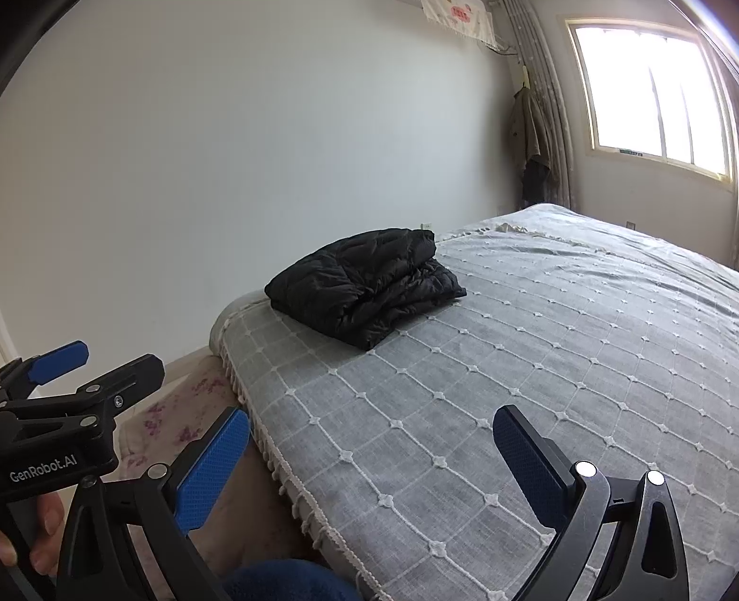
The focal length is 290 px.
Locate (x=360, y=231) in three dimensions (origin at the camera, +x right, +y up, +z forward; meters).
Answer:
(-0.050, 0.361, 1.518)

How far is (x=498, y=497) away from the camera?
21.9 cm

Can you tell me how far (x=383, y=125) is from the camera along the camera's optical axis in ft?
4.581

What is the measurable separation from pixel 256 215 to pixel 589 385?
4.247 feet

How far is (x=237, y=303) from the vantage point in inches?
25.59

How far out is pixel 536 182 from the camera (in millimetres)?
2073

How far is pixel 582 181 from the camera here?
73.89 inches

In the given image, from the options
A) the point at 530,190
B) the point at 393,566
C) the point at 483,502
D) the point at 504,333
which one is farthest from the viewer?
the point at 530,190

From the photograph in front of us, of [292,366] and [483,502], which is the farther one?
[292,366]

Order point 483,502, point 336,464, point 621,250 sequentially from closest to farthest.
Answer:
point 483,502 < point 336,464 < point 621,250

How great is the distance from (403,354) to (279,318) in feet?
0.905

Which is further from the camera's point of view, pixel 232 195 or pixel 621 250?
pixel 232 195

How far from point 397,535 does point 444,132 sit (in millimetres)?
1981

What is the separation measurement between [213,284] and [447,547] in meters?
1.288

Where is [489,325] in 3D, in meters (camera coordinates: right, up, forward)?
(0.215, -0.042, 0.497)

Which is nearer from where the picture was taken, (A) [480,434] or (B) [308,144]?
(A) [480,434]

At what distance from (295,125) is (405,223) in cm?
83.1

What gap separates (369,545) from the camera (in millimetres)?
198

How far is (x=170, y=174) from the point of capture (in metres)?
0.918

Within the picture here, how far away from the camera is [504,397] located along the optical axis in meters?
0.340

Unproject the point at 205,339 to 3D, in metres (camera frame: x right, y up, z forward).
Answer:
(-0.774, -0.172, 1.230)

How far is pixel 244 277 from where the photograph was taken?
1254 millimetres

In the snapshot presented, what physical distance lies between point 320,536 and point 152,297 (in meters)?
1.226
